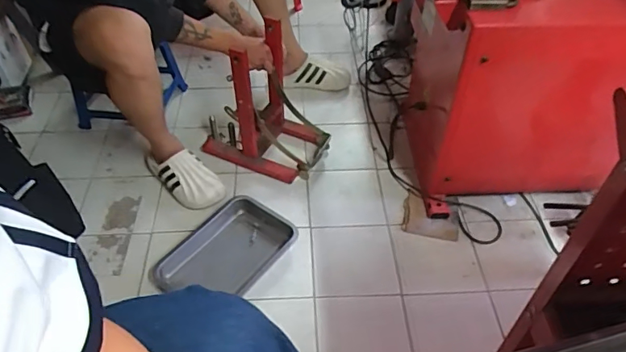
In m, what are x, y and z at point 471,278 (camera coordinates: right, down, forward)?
(0.362, 0.235, 1.111)

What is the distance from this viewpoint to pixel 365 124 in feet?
4.731

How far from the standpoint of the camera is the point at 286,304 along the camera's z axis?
1.054m

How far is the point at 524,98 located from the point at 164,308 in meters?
0.953

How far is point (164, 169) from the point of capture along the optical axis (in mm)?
1194

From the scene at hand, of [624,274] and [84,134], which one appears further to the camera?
[84,134]

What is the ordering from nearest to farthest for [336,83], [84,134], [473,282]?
1. [473,282]
2. [84,134]
3. [336,83]

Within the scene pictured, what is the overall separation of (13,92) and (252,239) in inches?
31.07

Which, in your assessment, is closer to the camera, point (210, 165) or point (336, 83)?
point (210, 165)

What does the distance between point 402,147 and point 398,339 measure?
561mm

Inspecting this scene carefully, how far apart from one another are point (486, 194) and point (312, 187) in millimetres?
451

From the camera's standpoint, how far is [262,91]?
1.505 meters

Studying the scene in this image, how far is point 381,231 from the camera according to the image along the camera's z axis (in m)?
1.205

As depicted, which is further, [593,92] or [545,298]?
[593,92]

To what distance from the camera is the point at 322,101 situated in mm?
1510

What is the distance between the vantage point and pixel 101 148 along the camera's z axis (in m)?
1.279

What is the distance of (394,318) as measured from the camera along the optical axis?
1.061 metres

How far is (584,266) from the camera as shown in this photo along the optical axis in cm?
62.3

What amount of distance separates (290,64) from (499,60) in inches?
24.73

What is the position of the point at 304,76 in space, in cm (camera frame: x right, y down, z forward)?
(-2.6, -30.4, 148.3)

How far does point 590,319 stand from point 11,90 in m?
1.438

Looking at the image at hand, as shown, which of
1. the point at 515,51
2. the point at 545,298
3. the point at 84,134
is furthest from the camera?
the point at 84,134

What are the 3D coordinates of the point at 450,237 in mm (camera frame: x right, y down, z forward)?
(336, 151, 1190)
